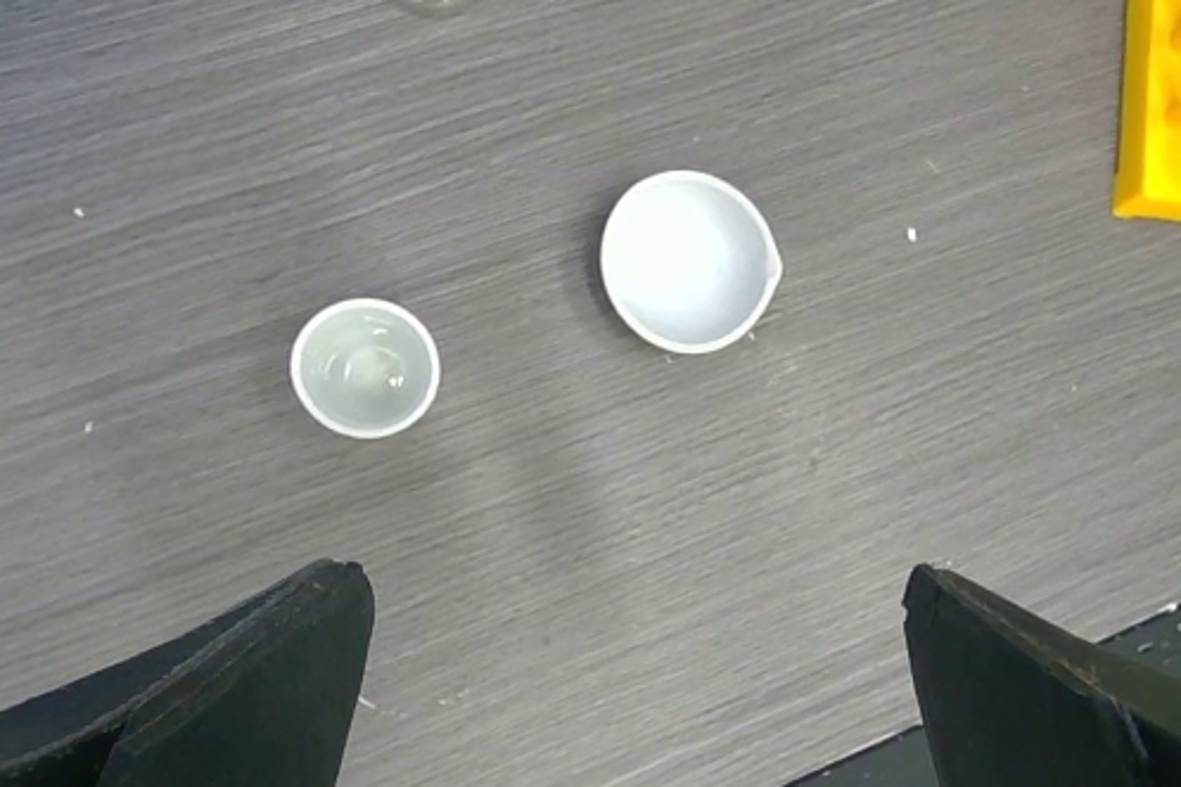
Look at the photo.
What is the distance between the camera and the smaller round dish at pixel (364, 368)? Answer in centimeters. 31.4 centimeters
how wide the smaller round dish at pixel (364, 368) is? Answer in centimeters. 4.6 centimeters
